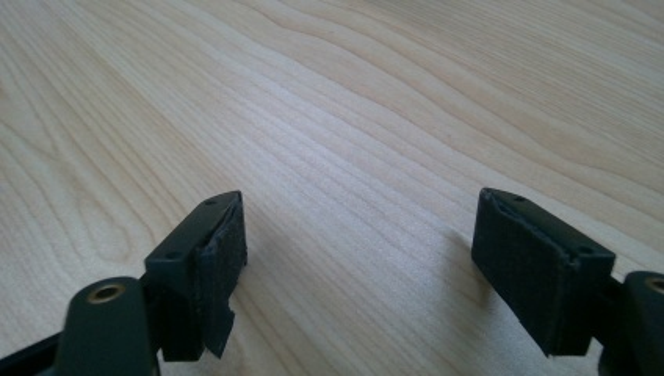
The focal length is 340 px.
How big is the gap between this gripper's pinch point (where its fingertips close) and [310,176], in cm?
1.9

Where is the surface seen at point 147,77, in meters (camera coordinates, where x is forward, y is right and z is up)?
(0.142, -0.077, 0.046)

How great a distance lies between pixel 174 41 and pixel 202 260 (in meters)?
0.129

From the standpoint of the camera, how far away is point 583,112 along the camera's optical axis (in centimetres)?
13.2

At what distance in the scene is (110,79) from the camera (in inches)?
5.55

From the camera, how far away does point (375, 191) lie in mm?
114

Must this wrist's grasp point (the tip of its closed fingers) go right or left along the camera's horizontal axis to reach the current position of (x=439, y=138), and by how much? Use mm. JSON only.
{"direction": "right", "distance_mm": 31}

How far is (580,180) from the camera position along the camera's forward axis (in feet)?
0.378

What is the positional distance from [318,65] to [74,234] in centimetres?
10.8

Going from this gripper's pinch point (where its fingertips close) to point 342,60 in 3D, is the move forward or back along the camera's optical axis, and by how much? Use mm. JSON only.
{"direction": "forward", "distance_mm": 34}

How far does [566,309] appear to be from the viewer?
6.2 centimetres

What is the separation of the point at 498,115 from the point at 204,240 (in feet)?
0.382

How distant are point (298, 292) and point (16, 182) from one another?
10.5cm

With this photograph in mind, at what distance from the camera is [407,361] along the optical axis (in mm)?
89

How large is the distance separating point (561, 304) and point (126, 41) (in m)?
0.185

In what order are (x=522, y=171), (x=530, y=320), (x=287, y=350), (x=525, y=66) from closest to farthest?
1. (x=530, y=320)
2. (x=287, y=350)
3. (x=522, y=171)
4. (x=525, y=66)

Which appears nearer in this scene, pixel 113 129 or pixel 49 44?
pixel 113 129

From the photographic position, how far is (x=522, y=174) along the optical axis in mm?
117

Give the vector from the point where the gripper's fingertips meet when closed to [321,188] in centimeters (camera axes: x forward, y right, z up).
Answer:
(0.2, -1.2, 0.6)

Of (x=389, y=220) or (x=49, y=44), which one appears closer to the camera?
(x=389, y=220)

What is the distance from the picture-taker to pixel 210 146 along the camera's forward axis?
0.123 meters

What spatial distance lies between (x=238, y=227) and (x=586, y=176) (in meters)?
0.116

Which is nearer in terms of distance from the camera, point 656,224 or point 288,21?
point 656,224

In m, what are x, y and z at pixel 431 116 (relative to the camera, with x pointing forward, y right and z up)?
(0.130, 0.038, 0.027)

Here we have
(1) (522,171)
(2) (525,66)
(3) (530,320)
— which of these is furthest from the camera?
(2) (525,66)

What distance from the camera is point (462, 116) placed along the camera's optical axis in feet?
0.427

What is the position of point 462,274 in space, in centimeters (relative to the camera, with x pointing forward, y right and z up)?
(10.0, 3.9, -2.6)
